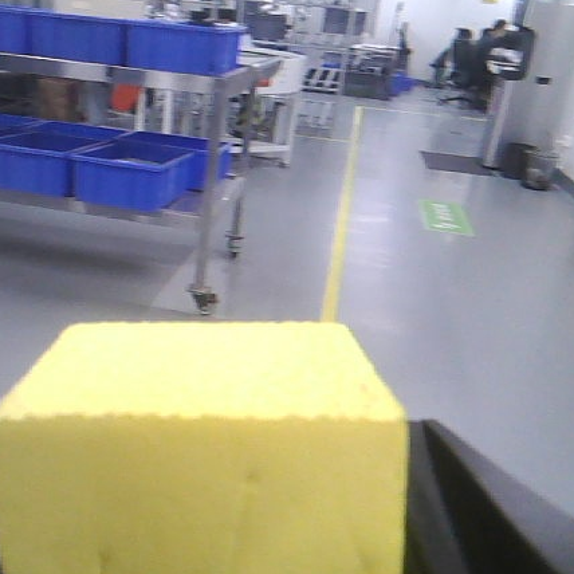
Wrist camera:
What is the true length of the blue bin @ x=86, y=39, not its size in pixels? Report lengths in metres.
0.329 metres.
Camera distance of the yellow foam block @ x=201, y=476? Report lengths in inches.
3.0 inches.
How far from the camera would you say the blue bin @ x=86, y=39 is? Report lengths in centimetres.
219.9 centimetres.
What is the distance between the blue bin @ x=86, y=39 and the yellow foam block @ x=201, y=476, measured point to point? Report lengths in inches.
91.2 inches.
